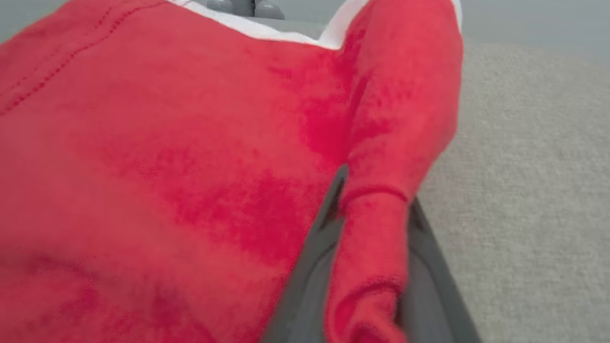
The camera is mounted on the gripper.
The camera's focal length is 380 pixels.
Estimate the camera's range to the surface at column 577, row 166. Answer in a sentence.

Along the camera's viewing axis, the surface at column 577, row 166 is 160 millimetres out.

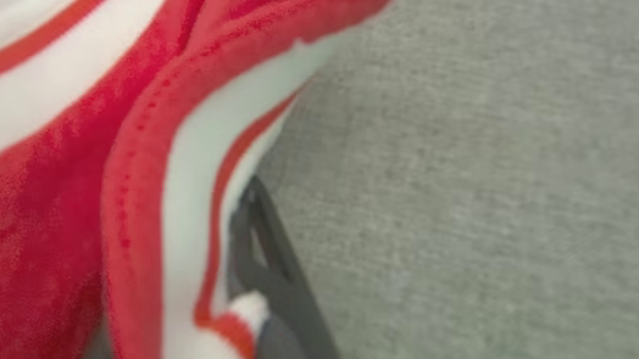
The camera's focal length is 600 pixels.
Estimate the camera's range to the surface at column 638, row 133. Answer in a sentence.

Along the camera's viewing axis, the surface at column 638, row 133 is 133 millimetres out.

